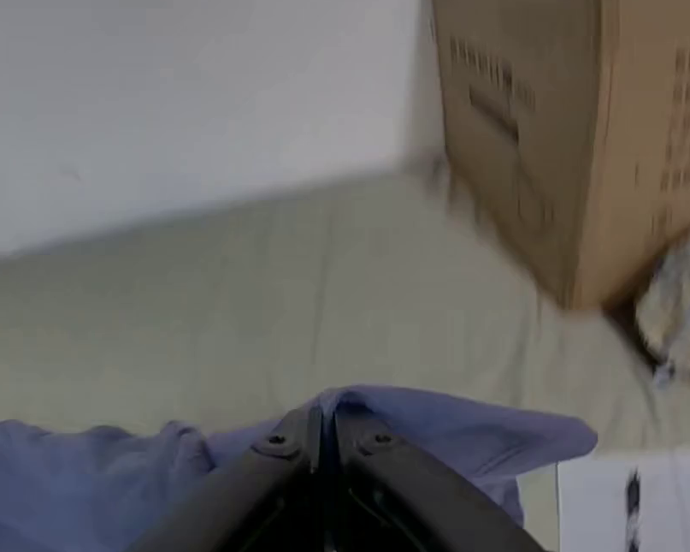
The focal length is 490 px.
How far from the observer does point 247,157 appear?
3.629 ft

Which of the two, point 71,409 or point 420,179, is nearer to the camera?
point 71,409

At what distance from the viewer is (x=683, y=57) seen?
470 millimetres

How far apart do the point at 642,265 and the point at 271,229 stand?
726 mm

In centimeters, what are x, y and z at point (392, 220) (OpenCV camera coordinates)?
(9.9, -11.3, 99.2)

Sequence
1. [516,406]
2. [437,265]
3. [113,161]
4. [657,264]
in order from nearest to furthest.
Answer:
[516,406] → [657,264] → [437,265] → [113,161]

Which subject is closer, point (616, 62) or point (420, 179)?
point (616, 62)

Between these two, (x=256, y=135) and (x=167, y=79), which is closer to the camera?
(x=167, y=79)

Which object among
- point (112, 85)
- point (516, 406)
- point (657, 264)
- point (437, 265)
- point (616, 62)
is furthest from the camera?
point (112, 85)

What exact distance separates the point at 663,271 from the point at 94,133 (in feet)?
3.822

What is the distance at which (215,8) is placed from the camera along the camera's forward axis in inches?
34.90

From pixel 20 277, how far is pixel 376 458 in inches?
48.60

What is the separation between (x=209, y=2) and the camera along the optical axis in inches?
34.39

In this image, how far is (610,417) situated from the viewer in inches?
22.20

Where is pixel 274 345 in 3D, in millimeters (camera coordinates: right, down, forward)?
(-110, 111, 765)

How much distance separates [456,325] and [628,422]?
297 mm

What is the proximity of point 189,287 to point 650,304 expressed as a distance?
0.791 metres

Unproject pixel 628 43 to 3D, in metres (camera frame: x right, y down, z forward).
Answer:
(0.330, -0.255, 0.453)

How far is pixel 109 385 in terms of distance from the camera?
729 millimetres

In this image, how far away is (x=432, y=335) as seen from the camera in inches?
28.84

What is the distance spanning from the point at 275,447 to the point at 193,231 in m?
1.051

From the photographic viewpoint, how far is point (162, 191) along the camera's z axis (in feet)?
3.671

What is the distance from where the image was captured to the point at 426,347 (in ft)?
2.352
